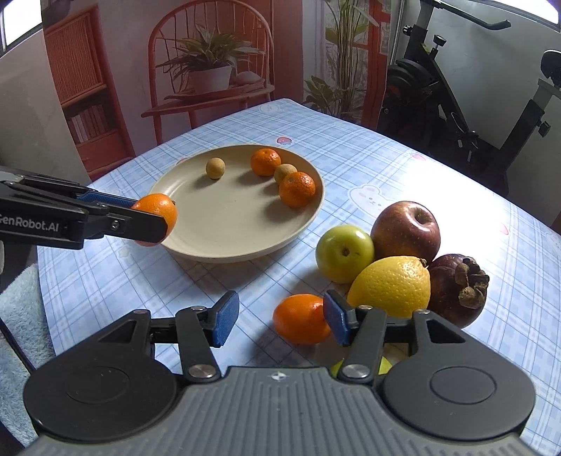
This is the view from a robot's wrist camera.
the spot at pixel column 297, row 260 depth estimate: 9.3 in
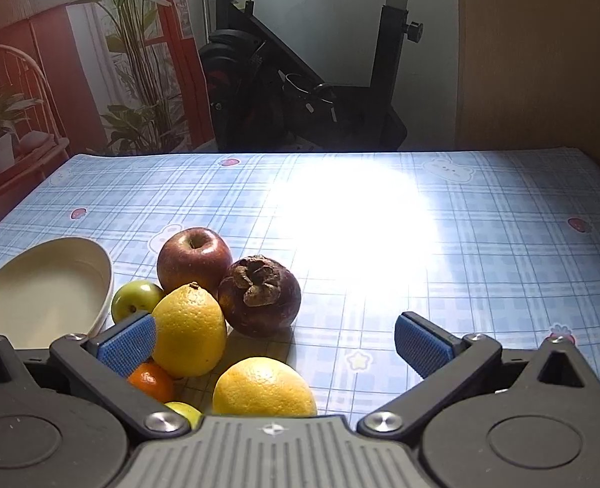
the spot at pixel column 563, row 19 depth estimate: 13.4 in
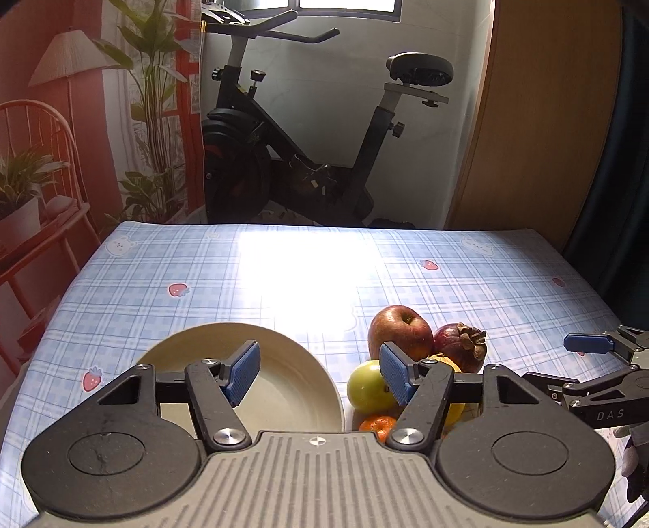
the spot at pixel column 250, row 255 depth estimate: 16.5 in
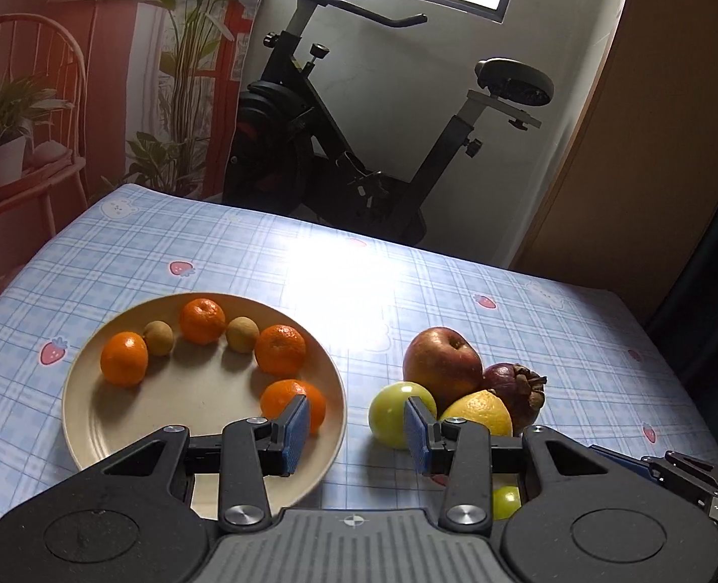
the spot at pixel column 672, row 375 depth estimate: 17.2 in
